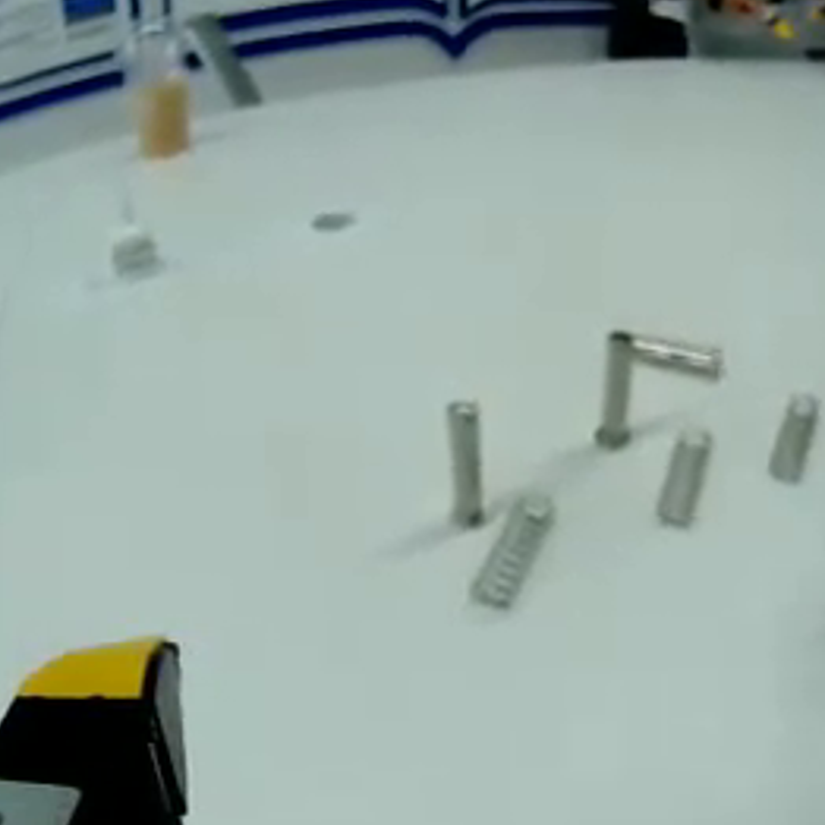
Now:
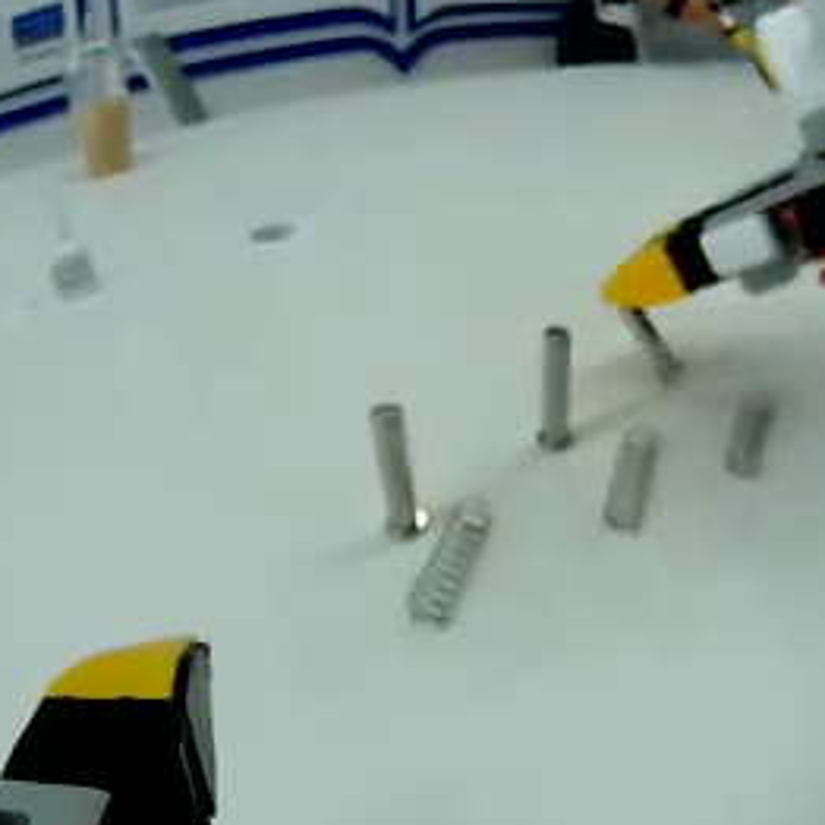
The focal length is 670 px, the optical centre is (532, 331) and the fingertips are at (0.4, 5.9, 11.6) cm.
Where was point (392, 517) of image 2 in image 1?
[458, 507]
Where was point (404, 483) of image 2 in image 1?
[473, 475]
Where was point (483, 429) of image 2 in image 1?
[545, 424]
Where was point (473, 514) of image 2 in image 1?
[535, 507]
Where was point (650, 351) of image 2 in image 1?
[704, 355]
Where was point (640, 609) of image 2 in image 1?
[690, 602]
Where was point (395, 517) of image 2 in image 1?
[461, 507]
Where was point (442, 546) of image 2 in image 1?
[505, 536]
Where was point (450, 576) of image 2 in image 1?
[513, 565]
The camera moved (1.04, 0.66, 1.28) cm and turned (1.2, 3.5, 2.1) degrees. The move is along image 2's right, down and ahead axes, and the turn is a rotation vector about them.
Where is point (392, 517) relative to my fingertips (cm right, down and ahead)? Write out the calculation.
Same point in image 1: (458, 507)
Lens distortion: too large to triangulate
Depth: about 25.0 cm
Right of the camera: about -5.5 cm
Down from the camera: about 7.3 cm
From the fingertips = (right, down, depth) - fingertips = (-5.5, 7.3, 25.0) - (0.4, 5.9, 11.6) = (-5.9, 1.4, 13.4) cm
Between the fingers? no
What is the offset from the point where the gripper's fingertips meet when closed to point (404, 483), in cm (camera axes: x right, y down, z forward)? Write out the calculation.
Same point in image 1: (473, 475)
Lens distortion: small
Corrected for the turn = (473, 475) rotated by (-1.2, -3.5, -2.1) degrees = (437, 494)
Parallax in x = 437 - 404 = 33 px
Pixels from centre = 437 - 532 = -95 px
Depth = (focal length * move right - pixels from centre * move ahead) / parallax = (670 * 1.04 - (-95) * 1.28) / 33 = (696.8 - (-121.6)) / 33 = 818.4 / 33 = 24.8 cm
Right of the camera: about -4.9 cm
Down from the camera: about 5.8 cm
From the fingertips = (right, down, depth) - fingertips = (-4.9, 5.8, 24.8) - (0.4, 5.9, 11.6) = (-5.3, -0.1, 13.2) cm
Between the fingers? no
